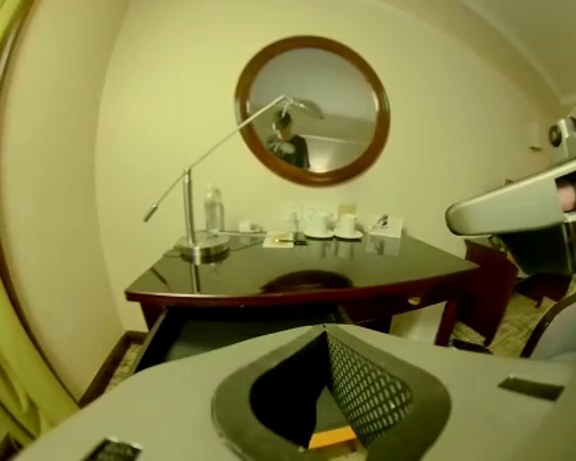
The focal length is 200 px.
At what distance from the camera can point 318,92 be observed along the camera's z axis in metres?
0.868

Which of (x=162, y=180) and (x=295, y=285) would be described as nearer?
(x=295, y=285)

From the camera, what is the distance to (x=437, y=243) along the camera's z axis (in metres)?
1.105

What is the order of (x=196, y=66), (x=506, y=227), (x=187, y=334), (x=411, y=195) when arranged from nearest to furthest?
(x=506, y=227) < (x=187, y=334) < (x=196, y=66) < (x=411, y=195)

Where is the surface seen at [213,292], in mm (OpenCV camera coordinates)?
(-173, 141, 453)

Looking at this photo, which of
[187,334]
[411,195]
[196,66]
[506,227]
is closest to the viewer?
[506,227]

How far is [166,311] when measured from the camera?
0.431 m

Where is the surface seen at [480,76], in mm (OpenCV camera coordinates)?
(1422, -1212, 860)

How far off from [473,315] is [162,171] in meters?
2.161

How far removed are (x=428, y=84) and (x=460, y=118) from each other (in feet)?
1.116

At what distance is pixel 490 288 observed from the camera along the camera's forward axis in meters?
0.906

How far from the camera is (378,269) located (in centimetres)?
57.7

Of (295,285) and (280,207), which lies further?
(280,207)

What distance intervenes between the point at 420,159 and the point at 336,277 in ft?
3.139

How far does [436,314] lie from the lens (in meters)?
0.970

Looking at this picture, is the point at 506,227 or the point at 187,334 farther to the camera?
the point at 187,334

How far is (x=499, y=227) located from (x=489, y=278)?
4.903ft

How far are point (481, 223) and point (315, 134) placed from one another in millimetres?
944

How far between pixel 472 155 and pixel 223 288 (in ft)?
5.468

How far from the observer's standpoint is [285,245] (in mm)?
784

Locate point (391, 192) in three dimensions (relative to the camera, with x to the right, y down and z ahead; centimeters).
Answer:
(57.3, -21.3, 101.1)

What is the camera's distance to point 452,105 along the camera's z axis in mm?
913

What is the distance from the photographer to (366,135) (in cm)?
93.2
